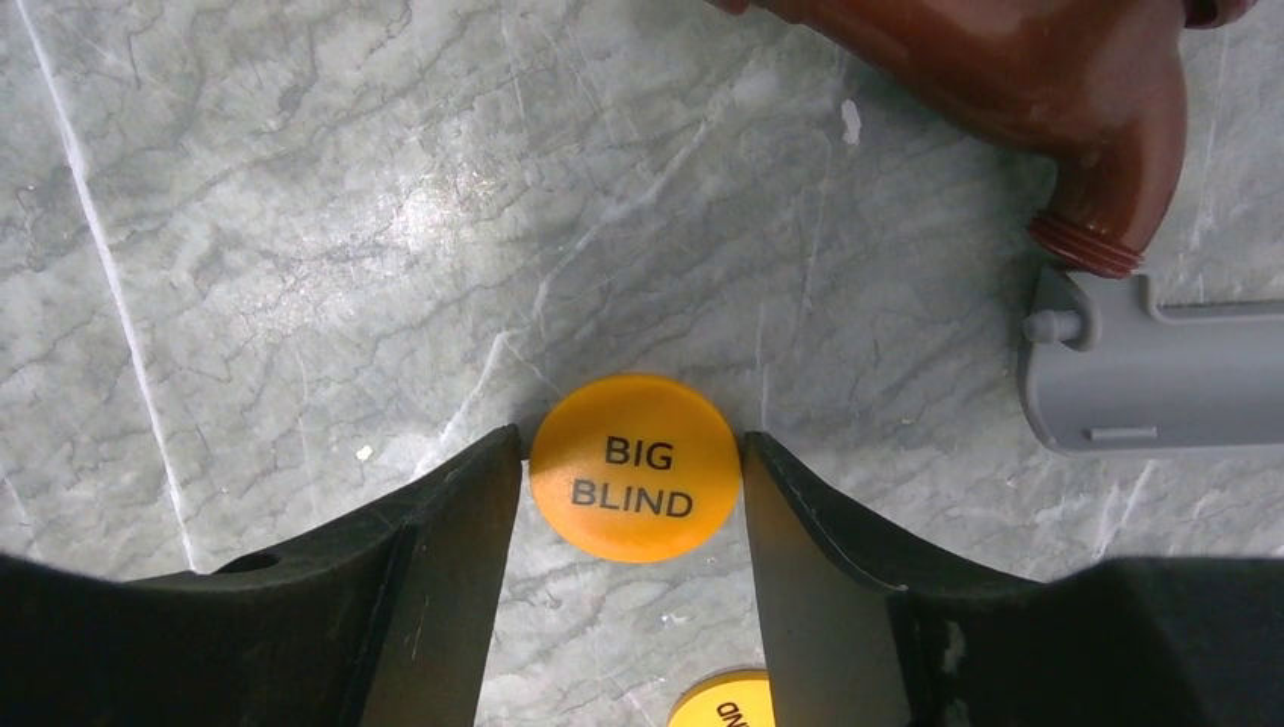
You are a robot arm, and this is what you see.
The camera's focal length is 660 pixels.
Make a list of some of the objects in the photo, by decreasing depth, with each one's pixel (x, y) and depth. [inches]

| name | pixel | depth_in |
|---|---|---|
| gray plastic part | [1104, 368] | 5.5 |
| brown plastic faucet | [1097, 88] | 4.0 |

